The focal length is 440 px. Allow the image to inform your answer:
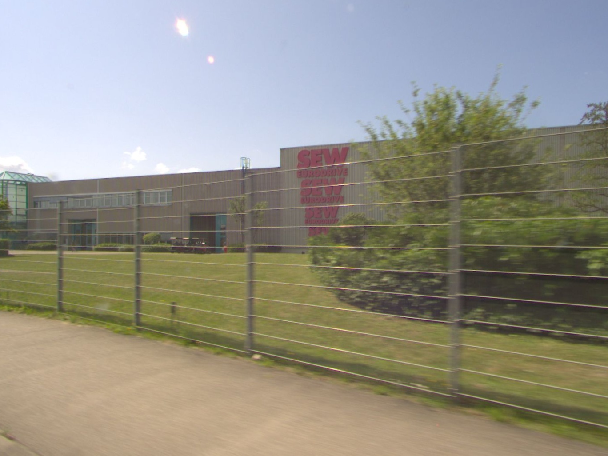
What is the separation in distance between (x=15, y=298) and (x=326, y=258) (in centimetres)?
727

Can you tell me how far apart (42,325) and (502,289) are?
726 centimetres

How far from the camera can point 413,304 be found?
20.3 feet

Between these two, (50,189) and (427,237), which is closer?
(427,237)

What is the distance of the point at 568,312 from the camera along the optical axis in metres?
4.85

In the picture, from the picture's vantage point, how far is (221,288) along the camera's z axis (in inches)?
377

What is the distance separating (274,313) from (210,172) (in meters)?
52.0

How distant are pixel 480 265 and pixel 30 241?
27.6 feet

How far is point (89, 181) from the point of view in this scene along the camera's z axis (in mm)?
66311

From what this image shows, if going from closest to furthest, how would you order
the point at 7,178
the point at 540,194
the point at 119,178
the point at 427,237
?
the point at 427,237
the point at 540,194
the point at 119,178
the point at 7,178

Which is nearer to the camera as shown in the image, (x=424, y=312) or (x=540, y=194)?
(x=424, y=312)

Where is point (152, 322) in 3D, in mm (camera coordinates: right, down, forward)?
(-2443, 1475, 7135)

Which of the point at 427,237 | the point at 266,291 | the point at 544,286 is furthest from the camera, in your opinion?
the point at 266,291

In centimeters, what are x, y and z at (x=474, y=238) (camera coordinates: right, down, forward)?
(220, 13, 556)

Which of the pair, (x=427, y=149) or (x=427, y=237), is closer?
(x=427, y=237)

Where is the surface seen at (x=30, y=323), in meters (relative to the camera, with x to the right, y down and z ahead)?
(-4.74, 1.60, 7.75)

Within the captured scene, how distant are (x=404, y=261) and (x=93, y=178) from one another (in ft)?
224

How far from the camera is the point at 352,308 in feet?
23.2

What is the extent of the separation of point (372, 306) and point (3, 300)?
26.5ft

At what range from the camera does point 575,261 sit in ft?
16.3

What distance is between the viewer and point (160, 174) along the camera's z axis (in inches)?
2393

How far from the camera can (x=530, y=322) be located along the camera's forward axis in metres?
5.02

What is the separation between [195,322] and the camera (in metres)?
7.05
